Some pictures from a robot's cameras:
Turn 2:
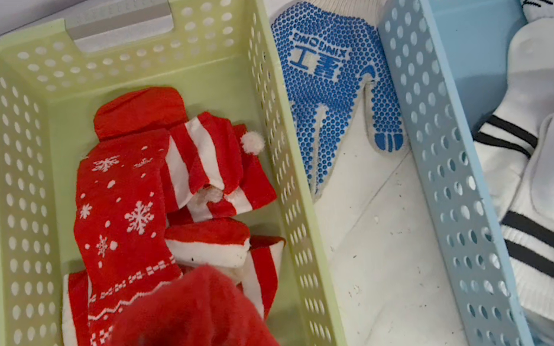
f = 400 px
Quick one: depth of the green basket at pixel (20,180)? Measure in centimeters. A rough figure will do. roughly 27 centimeters
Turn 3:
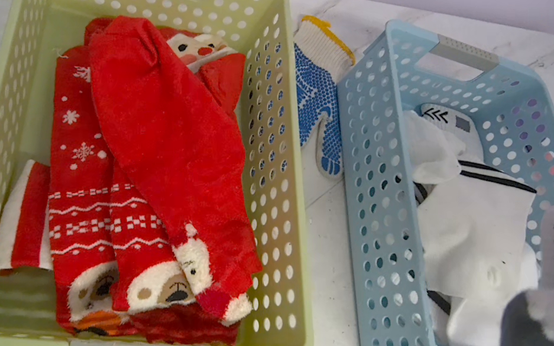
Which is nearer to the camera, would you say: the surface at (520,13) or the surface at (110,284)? the surface at (110,284)
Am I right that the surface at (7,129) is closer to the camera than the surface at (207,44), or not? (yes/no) yes
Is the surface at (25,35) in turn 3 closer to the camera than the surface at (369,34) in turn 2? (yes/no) yes
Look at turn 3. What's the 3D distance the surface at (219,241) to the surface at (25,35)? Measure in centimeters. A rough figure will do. roughly 19 centimeters
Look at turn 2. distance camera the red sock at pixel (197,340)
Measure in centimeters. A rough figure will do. roughly 8 centimeters
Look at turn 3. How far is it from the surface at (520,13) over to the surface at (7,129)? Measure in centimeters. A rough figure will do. roughly 74 centimeters
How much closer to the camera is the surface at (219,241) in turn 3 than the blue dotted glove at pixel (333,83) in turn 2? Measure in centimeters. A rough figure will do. 10 centimeters
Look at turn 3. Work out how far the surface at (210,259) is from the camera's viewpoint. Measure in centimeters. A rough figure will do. roughly 26 centimeters
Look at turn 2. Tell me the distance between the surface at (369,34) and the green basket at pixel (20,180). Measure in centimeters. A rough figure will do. roughly 30 centimeters
